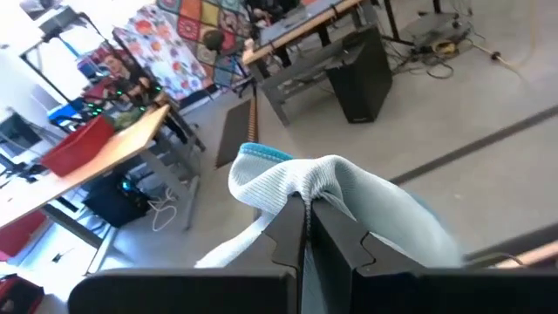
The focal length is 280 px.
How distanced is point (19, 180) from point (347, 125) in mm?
3651

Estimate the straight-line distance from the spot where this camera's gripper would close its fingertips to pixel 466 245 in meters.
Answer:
1.583

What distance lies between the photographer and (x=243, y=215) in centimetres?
231.9

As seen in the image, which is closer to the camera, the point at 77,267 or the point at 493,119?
the point at 493,119

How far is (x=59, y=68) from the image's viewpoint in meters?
3.247

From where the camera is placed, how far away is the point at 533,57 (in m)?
2.083

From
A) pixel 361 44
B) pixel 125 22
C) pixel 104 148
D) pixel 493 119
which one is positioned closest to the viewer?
pixel 493 119

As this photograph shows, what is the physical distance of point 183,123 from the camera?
3599 millimetres

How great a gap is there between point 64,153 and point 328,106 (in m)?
2.443

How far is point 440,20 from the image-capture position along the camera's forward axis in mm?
2918

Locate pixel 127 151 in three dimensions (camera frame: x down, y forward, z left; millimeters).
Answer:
(-64, 2128, 1164)

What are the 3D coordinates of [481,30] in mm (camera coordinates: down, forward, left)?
(-1214, 2632, -1887)

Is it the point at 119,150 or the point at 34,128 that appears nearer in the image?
the point at 119,150

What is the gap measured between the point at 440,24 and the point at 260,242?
3545mm

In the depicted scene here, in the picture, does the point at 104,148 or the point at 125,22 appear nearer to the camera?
the point at 104,148

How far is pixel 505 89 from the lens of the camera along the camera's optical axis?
1.982m

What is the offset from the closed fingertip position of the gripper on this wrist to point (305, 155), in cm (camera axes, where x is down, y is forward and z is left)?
(-5.6, 240.7, -20.4)

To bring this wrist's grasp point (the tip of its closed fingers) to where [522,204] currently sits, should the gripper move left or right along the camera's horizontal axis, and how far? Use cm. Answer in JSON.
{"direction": "right", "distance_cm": 117.9}

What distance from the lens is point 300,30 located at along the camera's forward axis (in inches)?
96.08

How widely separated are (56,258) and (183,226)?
2007mm

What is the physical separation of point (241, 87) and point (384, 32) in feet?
7.659

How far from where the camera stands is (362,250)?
0.065 m

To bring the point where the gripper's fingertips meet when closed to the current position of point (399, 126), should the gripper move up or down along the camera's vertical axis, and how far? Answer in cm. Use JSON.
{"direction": "up", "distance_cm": 27.7}

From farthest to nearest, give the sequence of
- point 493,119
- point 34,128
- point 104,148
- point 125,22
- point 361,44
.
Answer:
point 125,22 → point 34,128 → point 104,148 → point 361,44 → point 493,119

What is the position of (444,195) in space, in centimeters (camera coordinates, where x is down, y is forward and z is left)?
(20.7, 161.1, -93.4)

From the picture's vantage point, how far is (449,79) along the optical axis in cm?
234.2

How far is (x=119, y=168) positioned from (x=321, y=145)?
225.4 centimetres
